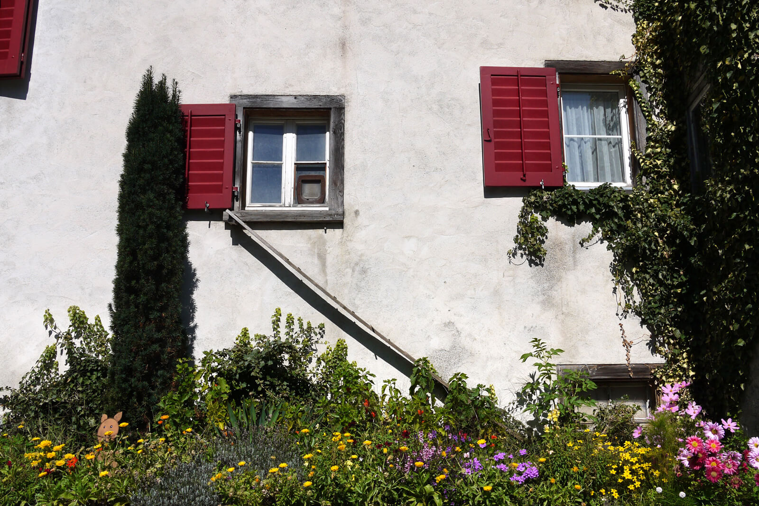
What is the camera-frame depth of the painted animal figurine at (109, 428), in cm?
446.9
